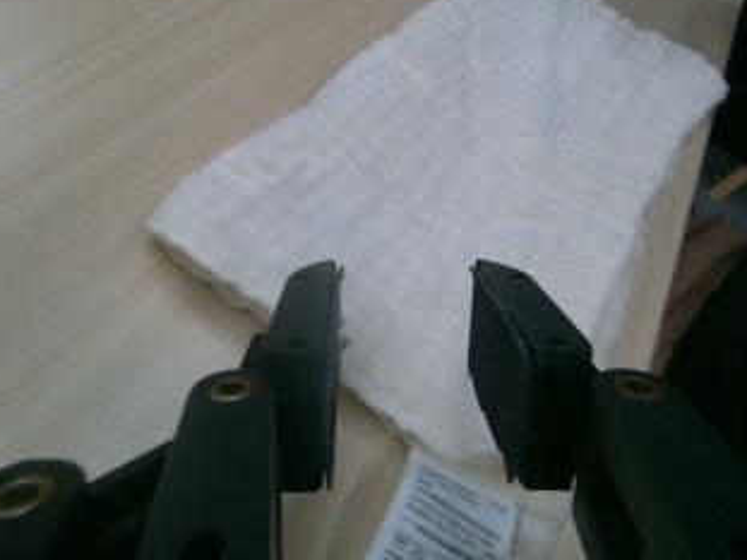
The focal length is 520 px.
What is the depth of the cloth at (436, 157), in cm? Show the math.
Real span ≈ 13.8 cm
Opposite edges: (333, 77), (624, 303)
Span in pixels = √((624 - 333)² + (303 - 77)²) = 368 px
Depth = focal length · real span / span in pixels = 520 · 13.8 / 368 = 19.5 cm
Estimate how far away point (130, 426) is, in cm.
12.8
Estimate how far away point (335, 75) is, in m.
0.20
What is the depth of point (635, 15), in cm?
32.6
